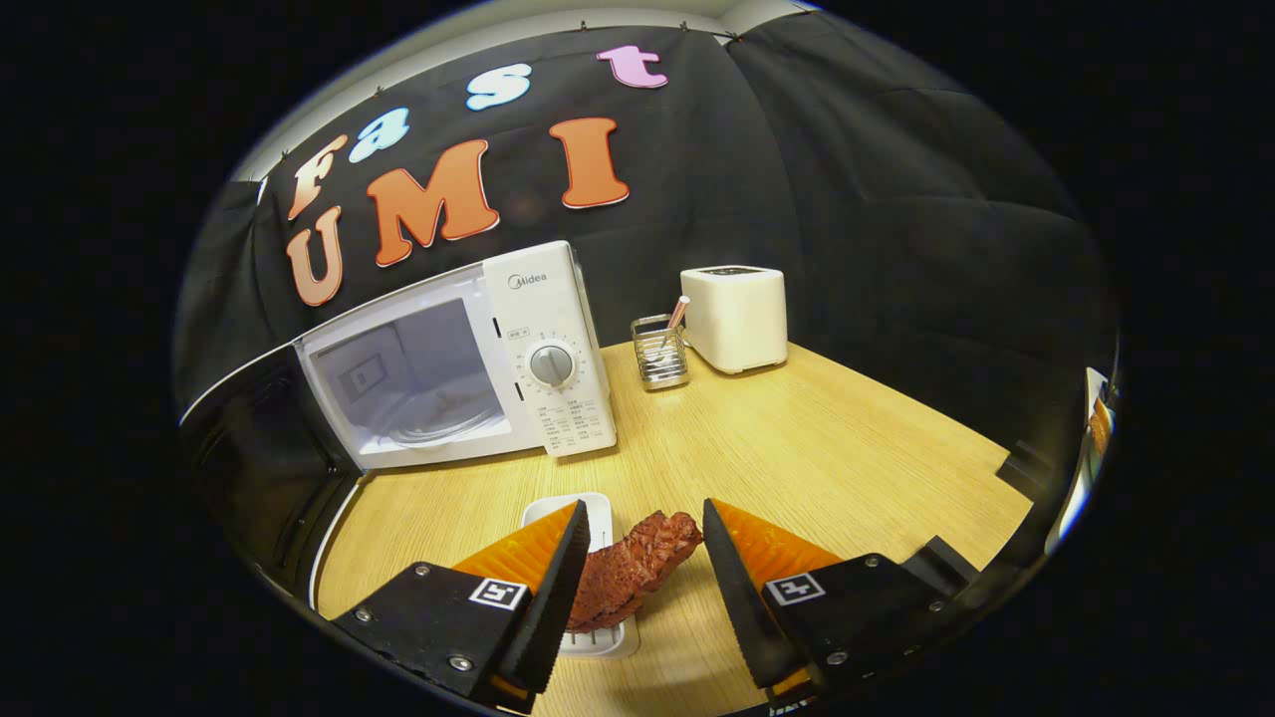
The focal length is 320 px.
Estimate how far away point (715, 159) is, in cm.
60.4
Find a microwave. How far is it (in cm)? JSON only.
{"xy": [543, 349], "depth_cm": 27.7}
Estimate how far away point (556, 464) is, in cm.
33.9
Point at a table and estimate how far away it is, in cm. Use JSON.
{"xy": [797, 438], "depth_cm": 29.8}
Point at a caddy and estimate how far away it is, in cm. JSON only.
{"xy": [659, 352], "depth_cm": 48.7}
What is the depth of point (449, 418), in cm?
38.8
